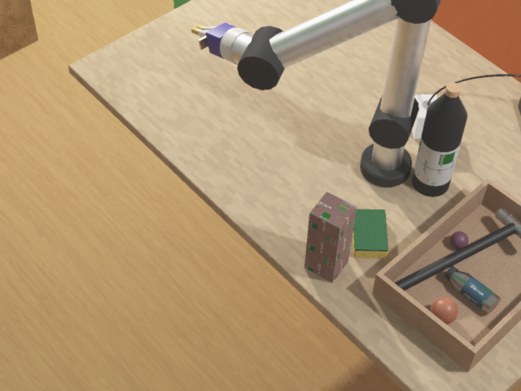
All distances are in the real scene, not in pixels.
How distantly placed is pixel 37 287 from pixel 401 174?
1.459 meters

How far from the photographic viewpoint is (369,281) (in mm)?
2131

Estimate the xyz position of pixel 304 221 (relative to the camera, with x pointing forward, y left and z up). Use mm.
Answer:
(2229, -100, -60)

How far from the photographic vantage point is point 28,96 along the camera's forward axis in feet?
12.369

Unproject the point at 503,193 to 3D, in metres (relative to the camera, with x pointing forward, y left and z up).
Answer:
(2.196, -0.541, 0.005)

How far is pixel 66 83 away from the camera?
381.9cm

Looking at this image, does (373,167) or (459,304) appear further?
(373,167)

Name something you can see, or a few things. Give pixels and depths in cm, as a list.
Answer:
- hammer (466, 251): 211.0 cm

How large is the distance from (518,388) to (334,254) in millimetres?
1261

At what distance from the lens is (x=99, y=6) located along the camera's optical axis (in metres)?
4.109

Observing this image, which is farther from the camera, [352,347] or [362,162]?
[352,347]

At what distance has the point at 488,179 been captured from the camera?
7.286ft

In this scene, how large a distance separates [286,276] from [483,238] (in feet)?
1.429

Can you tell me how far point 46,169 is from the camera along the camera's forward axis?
354.4 centimetres

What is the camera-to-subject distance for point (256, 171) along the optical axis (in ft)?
7.614

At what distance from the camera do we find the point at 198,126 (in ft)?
7.898

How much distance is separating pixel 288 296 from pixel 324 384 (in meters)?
0.333
